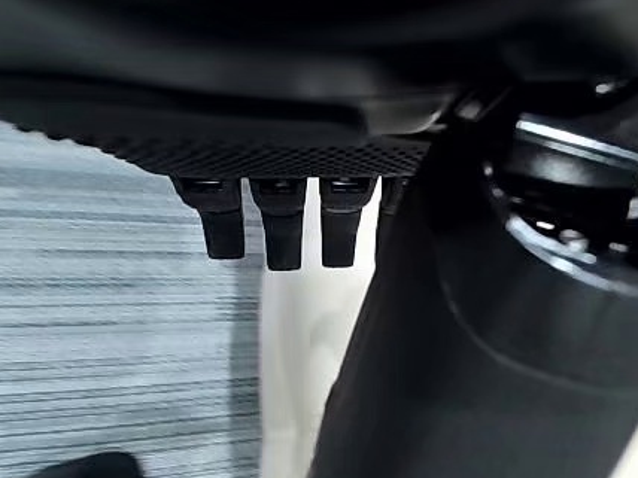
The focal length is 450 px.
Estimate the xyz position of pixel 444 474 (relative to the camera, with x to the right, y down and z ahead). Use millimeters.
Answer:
(20, 37, 72)

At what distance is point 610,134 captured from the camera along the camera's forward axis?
6.1 centimetres

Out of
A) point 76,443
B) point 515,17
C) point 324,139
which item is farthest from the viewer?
point 76,443

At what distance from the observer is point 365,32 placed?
5.0cm

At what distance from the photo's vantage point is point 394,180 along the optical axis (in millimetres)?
121

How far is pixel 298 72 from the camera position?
0.179ft

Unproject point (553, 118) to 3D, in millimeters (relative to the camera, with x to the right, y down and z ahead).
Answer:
(32, -17, 60)

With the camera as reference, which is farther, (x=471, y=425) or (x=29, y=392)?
(x=29, y=392)

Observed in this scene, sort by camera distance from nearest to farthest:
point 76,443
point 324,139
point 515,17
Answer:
point 515,17
point 324,139
point 76,443

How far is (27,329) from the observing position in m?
0.61

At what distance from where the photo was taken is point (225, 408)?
61.5 centimetres

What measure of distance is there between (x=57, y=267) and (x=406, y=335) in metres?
0.69

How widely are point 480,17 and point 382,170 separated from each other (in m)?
0.04

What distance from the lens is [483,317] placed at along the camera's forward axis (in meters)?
0.06

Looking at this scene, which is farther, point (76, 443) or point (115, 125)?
point (76, 443)

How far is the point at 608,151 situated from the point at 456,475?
0.176ft

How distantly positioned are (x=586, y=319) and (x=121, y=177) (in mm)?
746

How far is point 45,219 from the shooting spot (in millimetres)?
664

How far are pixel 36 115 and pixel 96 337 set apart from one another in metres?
0.63

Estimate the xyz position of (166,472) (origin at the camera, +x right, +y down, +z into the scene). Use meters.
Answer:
(-0.190, 0.291, 0.581)

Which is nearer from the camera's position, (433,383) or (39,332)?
(433,383)

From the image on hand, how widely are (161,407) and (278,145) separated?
2.018 feet

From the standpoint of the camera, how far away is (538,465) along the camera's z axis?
0.224 ft
